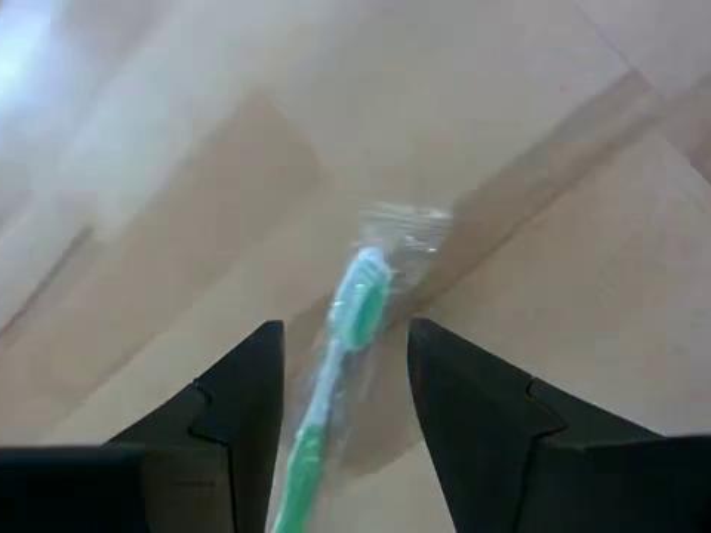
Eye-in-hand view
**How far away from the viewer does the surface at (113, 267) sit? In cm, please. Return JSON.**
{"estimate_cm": 19.5}

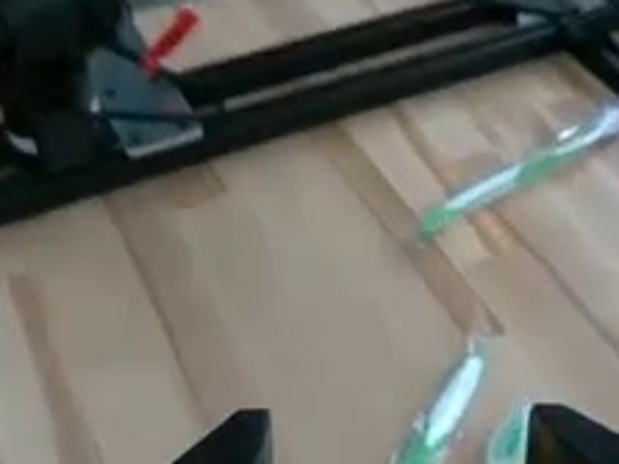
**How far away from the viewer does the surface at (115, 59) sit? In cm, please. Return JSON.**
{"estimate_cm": 57.7}

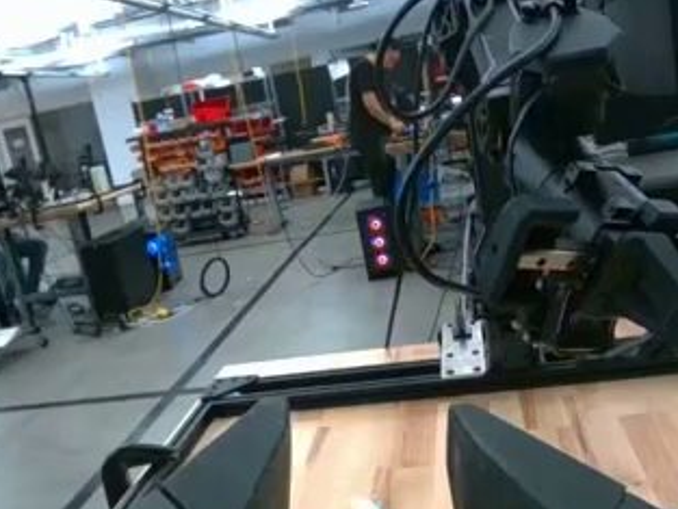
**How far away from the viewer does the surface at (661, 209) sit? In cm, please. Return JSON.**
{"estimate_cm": 35.7}

